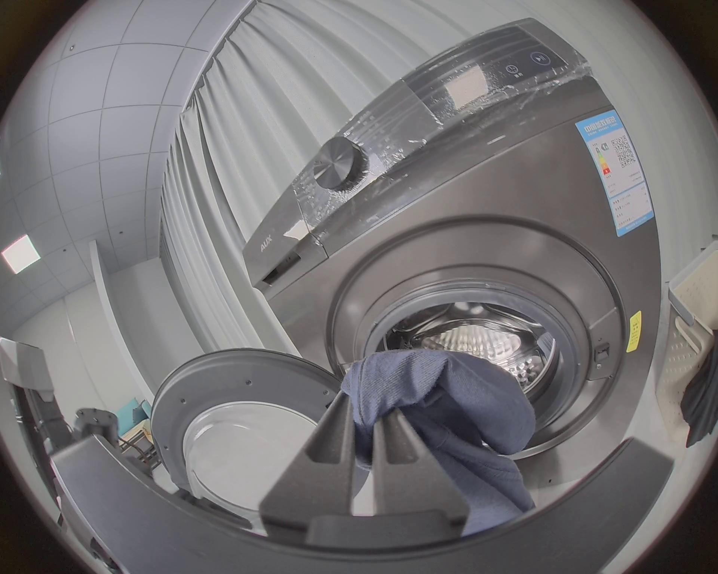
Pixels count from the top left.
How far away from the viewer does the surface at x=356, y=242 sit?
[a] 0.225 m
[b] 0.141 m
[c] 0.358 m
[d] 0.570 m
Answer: a
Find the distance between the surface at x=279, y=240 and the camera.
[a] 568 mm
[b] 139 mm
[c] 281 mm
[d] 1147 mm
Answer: c
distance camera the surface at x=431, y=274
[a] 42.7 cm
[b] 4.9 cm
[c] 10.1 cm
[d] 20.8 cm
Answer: d
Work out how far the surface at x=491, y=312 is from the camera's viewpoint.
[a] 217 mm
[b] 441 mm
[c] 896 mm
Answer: b
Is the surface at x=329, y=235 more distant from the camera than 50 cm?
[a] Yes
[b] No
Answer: b
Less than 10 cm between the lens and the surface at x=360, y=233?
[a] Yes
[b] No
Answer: b
